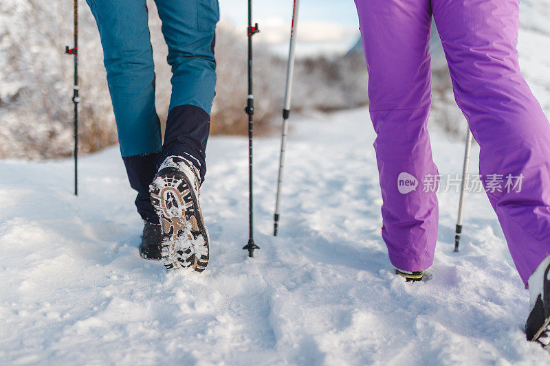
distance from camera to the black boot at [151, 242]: 5.0 ft
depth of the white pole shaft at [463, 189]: 5.6 ft
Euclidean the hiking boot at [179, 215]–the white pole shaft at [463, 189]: 3.1 ft
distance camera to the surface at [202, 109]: 4.8 ft
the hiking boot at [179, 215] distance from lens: 4.3 ft
